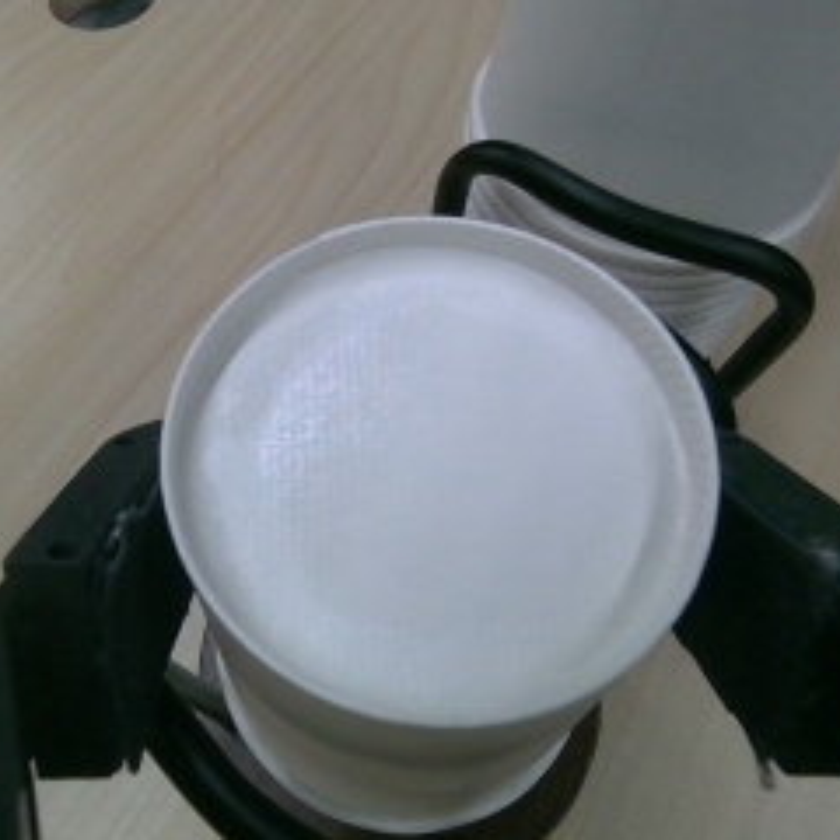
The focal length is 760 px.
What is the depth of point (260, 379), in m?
0.081
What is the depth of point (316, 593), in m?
0.071
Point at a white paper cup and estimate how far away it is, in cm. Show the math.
Location: (442, 453)
Opposite edges: (208, 322), (614, 676)
Span in the image = √((614 − 208)² + (676 − 322)²) = 539 px
Physical span ≈ 5.2 cm
Distance = focal length × physical span ÷ span in the image = 760 × 5.2 ÷ 539 = 7.3 cm
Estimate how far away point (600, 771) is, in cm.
20.1
